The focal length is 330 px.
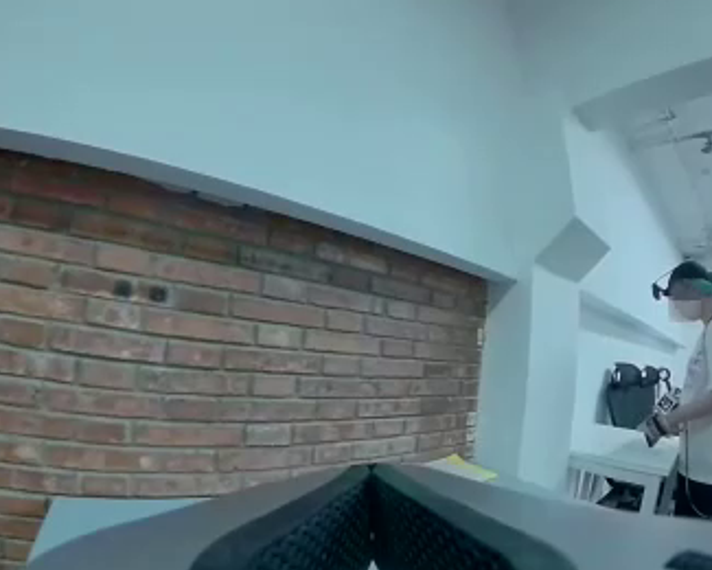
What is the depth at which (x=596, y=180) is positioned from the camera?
111.1 cm

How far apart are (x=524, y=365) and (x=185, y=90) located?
3.885ft

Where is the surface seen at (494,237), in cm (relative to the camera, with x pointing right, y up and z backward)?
(44.7, 15.6, -102.3)

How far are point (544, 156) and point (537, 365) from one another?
2.414 ft

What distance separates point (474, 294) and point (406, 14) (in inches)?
38.99

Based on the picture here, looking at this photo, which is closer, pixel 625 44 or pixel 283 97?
pixel 283 97

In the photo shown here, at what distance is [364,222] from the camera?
0.748 m

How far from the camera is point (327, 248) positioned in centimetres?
85.0

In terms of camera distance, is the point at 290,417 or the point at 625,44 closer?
the point at 290,417

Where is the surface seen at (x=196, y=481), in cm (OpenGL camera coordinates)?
(-35.2, -42.5, -61.3)

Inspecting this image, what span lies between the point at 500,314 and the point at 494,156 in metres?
0.558

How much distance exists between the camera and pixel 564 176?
3.228 ft

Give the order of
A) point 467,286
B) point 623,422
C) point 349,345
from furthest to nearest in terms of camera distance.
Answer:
point 623,422 > point 467,286 > point 349,345

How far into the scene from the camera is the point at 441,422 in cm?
101.3

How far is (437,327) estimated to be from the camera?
3.402ft

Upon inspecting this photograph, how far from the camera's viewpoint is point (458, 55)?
1.040m

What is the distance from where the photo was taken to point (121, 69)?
487 millimetres

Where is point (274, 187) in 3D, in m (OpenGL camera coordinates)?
(-0.161, 0.195, -0.639)

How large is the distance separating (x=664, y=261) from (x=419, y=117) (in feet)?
12.470

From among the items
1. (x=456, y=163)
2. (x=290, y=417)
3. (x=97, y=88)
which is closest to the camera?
(x=97, y=88)

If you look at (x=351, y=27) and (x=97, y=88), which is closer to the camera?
(x=97, y=88)

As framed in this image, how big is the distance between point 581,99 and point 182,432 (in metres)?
1.700

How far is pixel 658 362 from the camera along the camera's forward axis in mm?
2802
